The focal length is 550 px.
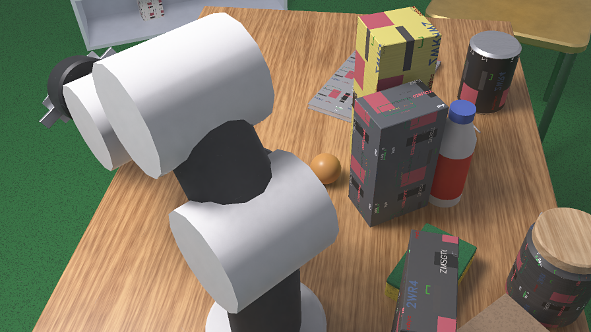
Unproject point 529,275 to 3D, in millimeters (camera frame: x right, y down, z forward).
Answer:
(242, 114, 566)

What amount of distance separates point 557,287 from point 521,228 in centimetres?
16.0

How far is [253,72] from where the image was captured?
16.33 inches

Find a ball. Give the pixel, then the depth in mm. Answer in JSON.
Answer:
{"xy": [326, 167], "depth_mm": 732}

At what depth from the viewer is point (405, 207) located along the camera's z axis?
0.707 metres

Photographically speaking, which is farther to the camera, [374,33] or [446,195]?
[446,195]

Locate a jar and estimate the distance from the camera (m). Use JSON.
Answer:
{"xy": [554, 267], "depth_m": 0.537}

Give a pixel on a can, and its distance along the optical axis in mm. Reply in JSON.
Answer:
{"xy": [489, 70], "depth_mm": 800}

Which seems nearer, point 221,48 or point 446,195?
point 221,48

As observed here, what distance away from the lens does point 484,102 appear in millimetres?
839

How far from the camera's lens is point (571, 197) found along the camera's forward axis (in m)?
1.660

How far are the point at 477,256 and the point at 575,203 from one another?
1.152 meters

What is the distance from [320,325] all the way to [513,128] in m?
0.463

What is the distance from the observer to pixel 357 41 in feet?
2.208

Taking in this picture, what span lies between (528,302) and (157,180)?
498 mm

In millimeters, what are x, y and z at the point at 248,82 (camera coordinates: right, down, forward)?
(-35, -64, 413)

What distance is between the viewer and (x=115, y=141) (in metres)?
0.531

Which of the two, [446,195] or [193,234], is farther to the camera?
[446,195]

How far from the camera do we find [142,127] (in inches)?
15.09

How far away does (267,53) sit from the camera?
3.277ft

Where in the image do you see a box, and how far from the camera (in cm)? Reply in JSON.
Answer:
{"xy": [395, 150], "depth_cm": 62.1}
